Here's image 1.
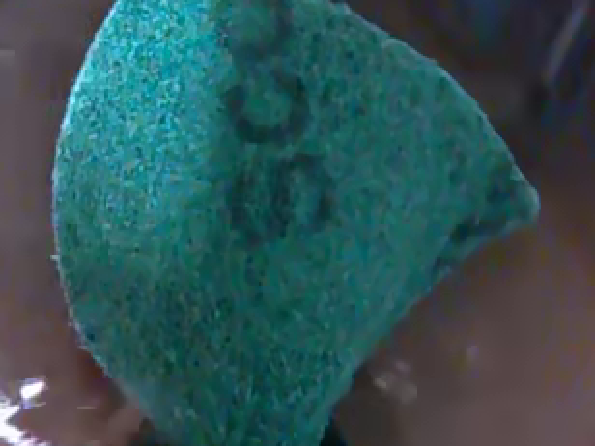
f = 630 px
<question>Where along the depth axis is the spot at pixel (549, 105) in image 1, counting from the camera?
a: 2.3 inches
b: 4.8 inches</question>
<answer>b</answer>
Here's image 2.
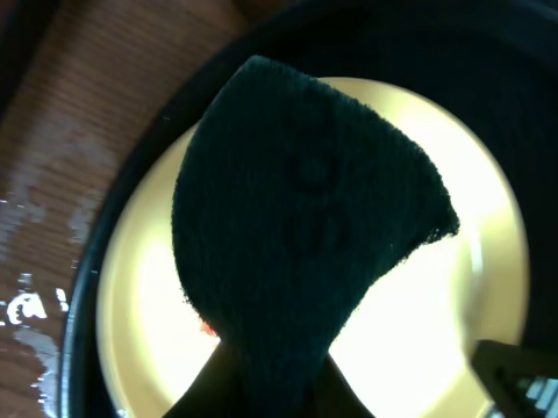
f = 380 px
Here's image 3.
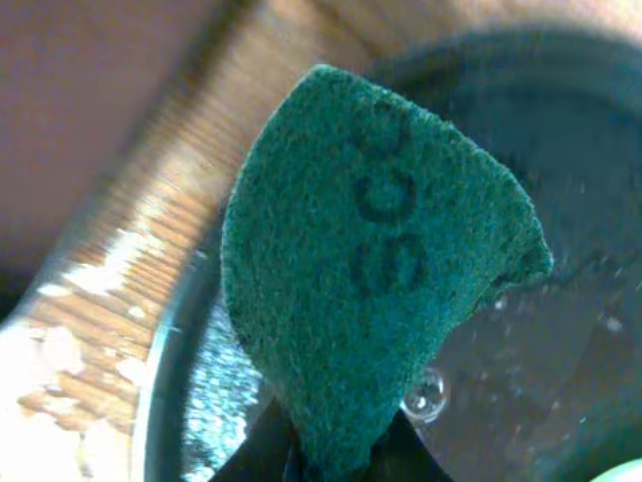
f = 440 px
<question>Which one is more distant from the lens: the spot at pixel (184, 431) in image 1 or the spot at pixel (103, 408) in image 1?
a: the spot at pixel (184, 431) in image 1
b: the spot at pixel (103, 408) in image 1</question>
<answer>b</answer>
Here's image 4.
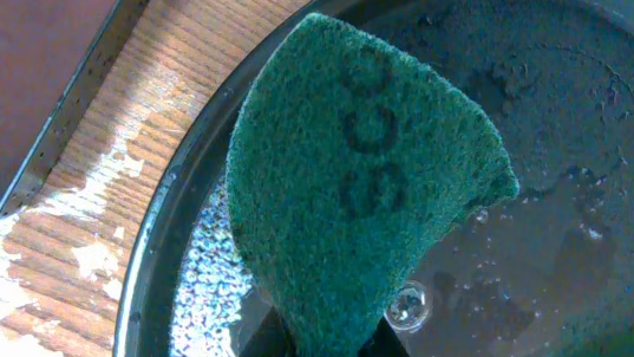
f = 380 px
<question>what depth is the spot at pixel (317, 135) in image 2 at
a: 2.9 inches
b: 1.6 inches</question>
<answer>a</answer>
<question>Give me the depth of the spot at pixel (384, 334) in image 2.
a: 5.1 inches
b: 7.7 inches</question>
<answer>b</answer>
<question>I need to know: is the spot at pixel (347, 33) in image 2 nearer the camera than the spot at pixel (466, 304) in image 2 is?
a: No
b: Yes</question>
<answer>b</answer>
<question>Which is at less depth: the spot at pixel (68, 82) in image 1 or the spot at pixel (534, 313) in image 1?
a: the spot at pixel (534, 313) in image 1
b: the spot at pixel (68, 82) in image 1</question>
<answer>b</answer>
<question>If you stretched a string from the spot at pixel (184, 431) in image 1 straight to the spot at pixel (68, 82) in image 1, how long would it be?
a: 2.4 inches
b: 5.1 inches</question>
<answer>a</answer>
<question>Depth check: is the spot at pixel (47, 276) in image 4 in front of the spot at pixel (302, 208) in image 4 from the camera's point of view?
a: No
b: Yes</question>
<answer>a</answer>
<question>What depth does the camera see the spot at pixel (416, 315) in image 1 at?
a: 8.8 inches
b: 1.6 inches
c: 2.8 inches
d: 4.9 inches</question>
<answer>d</answer>
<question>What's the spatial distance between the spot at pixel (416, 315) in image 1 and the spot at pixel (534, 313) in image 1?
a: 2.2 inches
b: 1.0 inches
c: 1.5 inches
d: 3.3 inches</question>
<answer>b</answer>
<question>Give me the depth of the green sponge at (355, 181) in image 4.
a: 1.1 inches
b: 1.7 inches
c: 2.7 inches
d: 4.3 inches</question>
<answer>c</answer>
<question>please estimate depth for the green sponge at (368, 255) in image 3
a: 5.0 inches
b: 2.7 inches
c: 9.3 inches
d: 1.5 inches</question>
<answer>b</answer>
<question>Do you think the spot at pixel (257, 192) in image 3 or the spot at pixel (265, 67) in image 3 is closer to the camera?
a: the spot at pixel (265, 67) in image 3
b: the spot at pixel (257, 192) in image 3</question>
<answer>b</answer>
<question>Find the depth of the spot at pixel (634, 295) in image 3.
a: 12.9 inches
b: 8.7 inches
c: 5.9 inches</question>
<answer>b</answer>
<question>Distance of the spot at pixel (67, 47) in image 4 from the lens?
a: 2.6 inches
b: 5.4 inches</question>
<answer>b</answer>
